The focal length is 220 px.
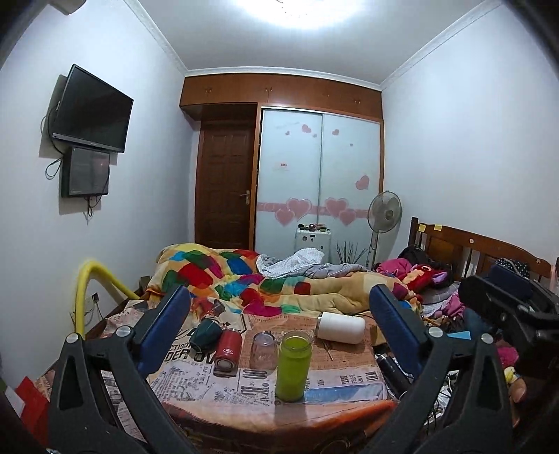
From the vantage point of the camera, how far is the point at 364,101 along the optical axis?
7.332 feet

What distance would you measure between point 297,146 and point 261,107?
0.642 meters

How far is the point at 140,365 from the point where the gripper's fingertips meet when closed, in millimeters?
93

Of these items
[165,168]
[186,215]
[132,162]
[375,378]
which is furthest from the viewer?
[186,215]

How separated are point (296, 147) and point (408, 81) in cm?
153.1

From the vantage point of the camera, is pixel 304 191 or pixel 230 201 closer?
pixel 304 191

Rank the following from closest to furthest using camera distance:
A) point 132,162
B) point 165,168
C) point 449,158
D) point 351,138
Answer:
point 449,158 → point 132,162 → point 165,168 → point 351,138

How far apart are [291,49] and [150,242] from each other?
2.468 metres

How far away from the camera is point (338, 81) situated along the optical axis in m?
2.176

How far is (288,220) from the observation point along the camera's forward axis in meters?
2.452

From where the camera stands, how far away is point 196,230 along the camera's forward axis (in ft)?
10.066

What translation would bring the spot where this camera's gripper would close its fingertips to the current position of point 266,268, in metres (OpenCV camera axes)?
(-0.084, 0.226, 1.167)

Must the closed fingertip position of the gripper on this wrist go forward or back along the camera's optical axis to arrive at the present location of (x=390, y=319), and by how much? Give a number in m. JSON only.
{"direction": "back", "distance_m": 0.041}

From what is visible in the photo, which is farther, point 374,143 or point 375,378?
point 374,143

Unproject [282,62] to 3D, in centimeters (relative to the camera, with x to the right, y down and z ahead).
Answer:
(3.0, -189.1, 196.1)

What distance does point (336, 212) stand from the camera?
243.8cm

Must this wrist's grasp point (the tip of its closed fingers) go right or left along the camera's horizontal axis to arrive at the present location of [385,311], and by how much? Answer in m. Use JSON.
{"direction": "right", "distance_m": 0.055}

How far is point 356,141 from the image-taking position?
232.9cm

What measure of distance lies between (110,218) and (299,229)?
5.764ft

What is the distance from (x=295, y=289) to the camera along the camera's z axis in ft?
3.411

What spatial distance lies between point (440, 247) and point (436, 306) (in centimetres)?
51.5

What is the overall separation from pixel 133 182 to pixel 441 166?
2571mm

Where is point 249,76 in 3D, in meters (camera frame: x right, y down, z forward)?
(-0.368, -1.819, 2.140)

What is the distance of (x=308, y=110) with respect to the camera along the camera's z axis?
2240 millimetres

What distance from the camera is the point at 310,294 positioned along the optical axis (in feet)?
3.331

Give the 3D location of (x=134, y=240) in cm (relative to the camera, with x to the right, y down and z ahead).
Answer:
(-129.5, 13.2, 159.4)
